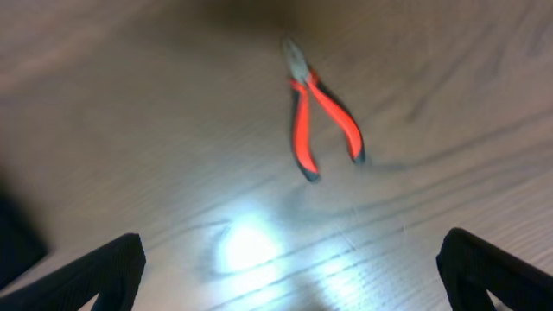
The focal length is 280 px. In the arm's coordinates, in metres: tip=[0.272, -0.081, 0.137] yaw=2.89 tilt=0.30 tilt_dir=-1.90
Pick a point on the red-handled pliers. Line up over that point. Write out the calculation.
Red-handled pliers: at (306, 80)
Going straight down, the gripper lands at: (270, 172)
Offset right in the picture ≈ 0.029 m
Offset up in the picture ≈ 0.077 m
Picture right, in the arm's axes = (cos(yaw), sin(yaw)) = (cos(2.89), sin(2.89)) = (-0.969, 0.249)
Picture up, in the arm's axes = (-sin(yaw), cos(yaw)) = (-0.249, -0.969)
Move = offset right * picture right + offset up * picture up = 0.029 * (-0.969, 0.249) + 0.077 * (-0.249, -0.969) = (-0.047, -0.067) m
New position = tip + move = (0.272, -0.081) + (-0.047, -0.067) = (0.225, -0.148) m
Distance to move = sqrt((-0.047)^2 + (-0.067)^2) = 0.082 m
Lined up before moving (within 0.02 m)? 0.082 >= 0.02, so no
